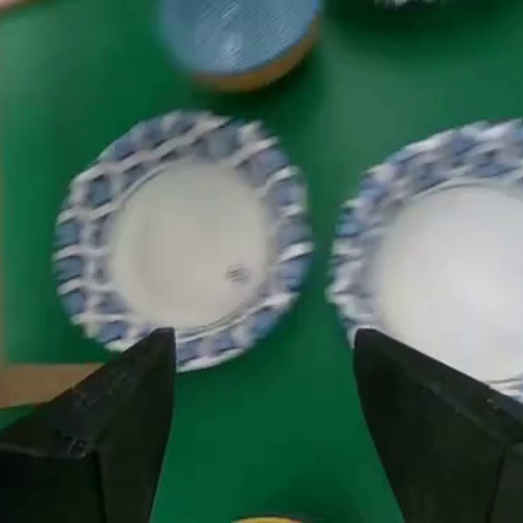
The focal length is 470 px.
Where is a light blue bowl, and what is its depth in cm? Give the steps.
Position in the image: (227, 35)
Endpoints: (164, 37), (302, 37)
Apparent size = 302 - 164 = 138 px
Real size: about 9.9 cm
Distance from the camera = focal length * real size / apparent size = 470 * 9.9 / 138 = 33.7 cm
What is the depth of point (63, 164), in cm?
40.9
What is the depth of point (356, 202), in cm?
29.3
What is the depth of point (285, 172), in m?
0.311
